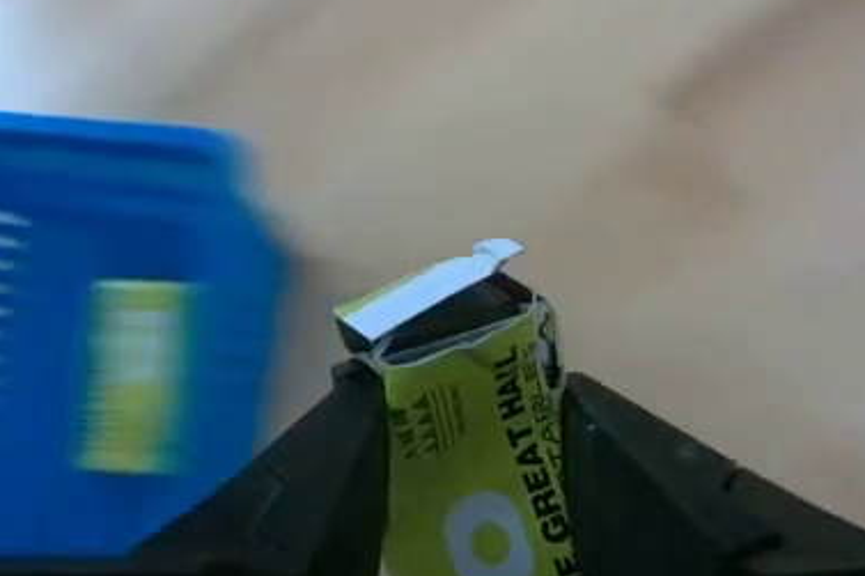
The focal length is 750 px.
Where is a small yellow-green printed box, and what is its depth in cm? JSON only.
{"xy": [136, 391], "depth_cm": 20.0}
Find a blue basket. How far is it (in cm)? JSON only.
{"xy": [10, 212], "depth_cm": 21.8}
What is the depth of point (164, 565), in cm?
3.5
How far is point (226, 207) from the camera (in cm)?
17.1
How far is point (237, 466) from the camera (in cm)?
19.4
